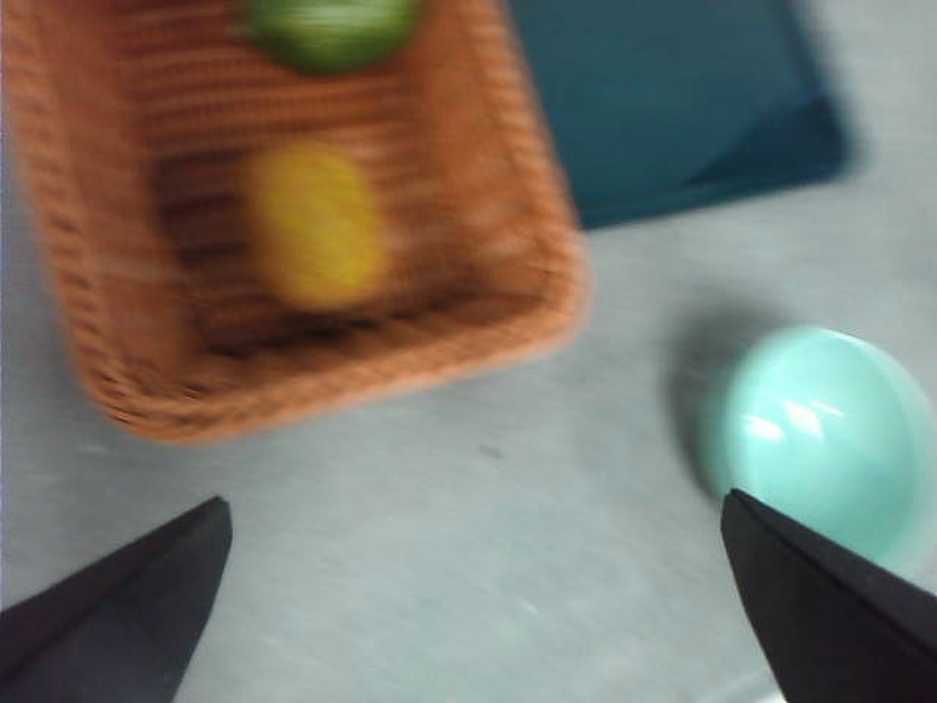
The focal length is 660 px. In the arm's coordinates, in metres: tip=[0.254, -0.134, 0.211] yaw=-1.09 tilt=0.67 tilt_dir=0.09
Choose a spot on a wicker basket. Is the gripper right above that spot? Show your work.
Wicker basket: pixel (141, 103)
Where the gripper would land: (360, 520)
Error right in the image ~ -0.105 m
Error up in the image ~ 0.178 m
Image right, in the arm's axes = (cos(yaw), sin(yaw)) = (cos(-1.09), sin(-1.09)) = (0.462, -0.887)
Image up, in the arm's axes = (-sin(yaw), cos(yaw)) = (0.887, 0.462)
Move = error right * image right + error up * image up = -0.105 * (0.462, -0.887) + 0.178 * (0.887, 0.462) = (0.109, 0.175) m
Target = tip + move = (0.254, -0.134) + (0.109, 0.175) = (0.363, 0.041) m
Distance to move = sqrt(0.109**2 + 0.175**2) = 0.206 m
Lined up (within 0.02 m)? 0.206 >= 0.02, so no
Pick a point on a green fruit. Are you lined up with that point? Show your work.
Green fruit: pixel (314, 35)
Where the gripper would land: (360, 520)
Error right in the image ~ -0.034 m
Error up in the image ~ 0.198 m
Image right, in the arm's axes = (cos(yaw), sin(yaw)) = (cos(-1.09), sin(-1.09)) = (0.462, -0.887)
Image up, in the arm's axes = (-sin(yaw), cos(yaw)) = (0.887, 0.462)
Move = error right * image right + error up * image up = -0.034 * (0.462, -0.887) + 0.198 * (0.887, 0.462) = (0.160, 0.122) m
Target = tip + move = (0.254, -0.134) + (0.160, 0.122) = (0.414, -0.012) m
Distance to move = sqrt(0.160**2 + 0.122**2) = 0.201 m
Lined up (within 0.02 m)? 0.201 >= 0.02, so no
